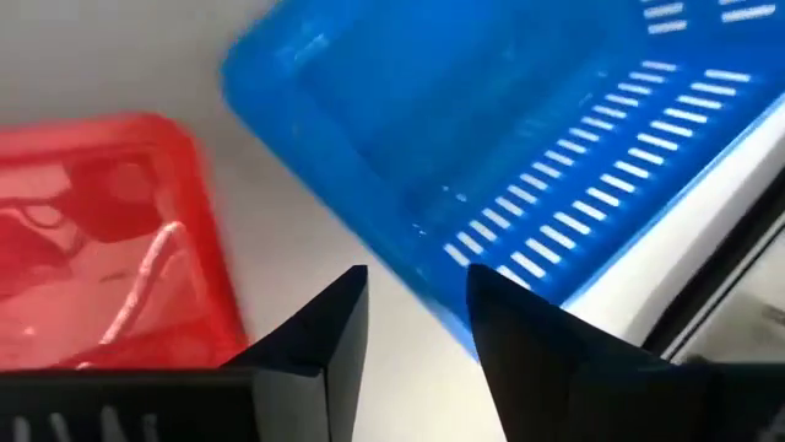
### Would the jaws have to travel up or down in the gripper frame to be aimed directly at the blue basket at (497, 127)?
up

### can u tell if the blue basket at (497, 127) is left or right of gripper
right

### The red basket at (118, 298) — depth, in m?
0.135

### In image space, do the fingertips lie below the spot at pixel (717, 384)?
no

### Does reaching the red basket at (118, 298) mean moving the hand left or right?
left

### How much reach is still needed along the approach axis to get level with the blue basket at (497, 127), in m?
0.072

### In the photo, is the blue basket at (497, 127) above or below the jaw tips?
above

